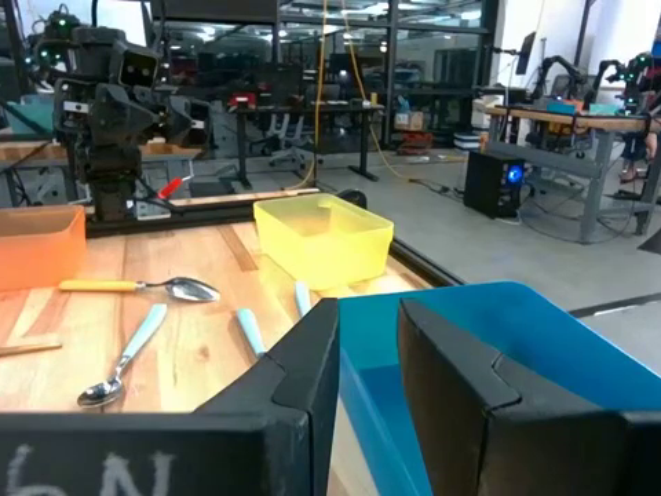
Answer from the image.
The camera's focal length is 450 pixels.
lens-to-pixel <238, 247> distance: 60 centimetres
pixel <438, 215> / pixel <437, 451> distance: 328 centimetres
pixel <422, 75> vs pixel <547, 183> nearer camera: pixel <547, 183>
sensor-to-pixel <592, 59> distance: 351 centimetres
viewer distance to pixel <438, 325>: 9 centimetres
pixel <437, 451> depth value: 8 centimetres
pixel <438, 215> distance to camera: 326 centimetres
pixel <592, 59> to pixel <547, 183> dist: 105 centimetres
